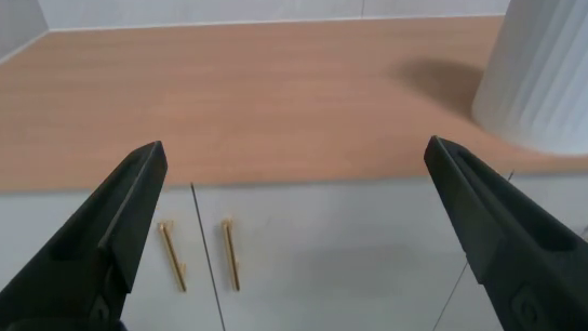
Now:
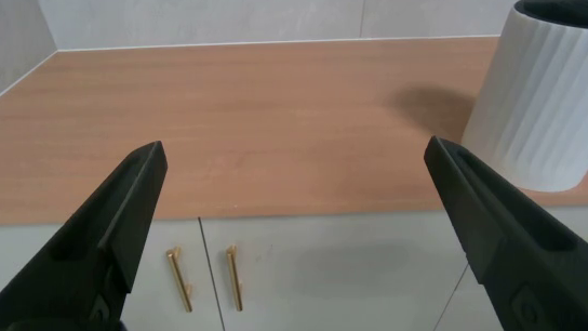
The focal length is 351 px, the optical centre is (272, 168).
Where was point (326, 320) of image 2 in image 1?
[329, 303]
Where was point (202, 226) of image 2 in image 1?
[195, 194]
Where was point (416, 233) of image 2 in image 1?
[425, 203]
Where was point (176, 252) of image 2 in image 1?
[169, 225]
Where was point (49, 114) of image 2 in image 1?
[37, 87]
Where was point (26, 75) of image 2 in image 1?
[16, 52]
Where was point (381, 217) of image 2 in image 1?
[387, 184]
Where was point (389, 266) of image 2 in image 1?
[395, 242]
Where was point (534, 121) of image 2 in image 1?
[553, 76]
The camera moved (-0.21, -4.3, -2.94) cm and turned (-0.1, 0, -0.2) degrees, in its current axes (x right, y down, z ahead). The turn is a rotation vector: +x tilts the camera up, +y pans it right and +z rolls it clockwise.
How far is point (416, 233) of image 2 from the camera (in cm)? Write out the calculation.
In image 1: (425, 203)
Lens distortion: small
Corrected for the turn = (425, 203) rotated by (0.1, 0, 0.2) degrees = (425, 203)
Disparity in y = 203 - 233 = -30 px
Pixels from centre = 203 - 168 = 35 px
Depth = (focal length × move down - pixels from centre × move ahead) / disparity = (351 × (-4.3) - 35 × (-2.94)) / (-30) = (-1509.3 - (-102.9)) / (-30) = -1406.4 / (-30) = 46.9 cm
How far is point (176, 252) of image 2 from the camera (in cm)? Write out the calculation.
In image 1: (169, 225)
Lens distortion: small
Corrected for the turn = (169, 225) rotated by (0.1, 0, 0.2) degrees = (169, 224)
Disparity in y = 224 - 252 = -28 px
Pixels from centre = 224 - 168 = 56 px
Depth = (focal length × move down - pixels from centre × move ahead) / disparity = (351 × (-4.3) - 56 × (-2.94)) / (-28) = (-1509.3 - (-164.64)) / (-28) = -1344.66 / (-28) = 48.0 cm
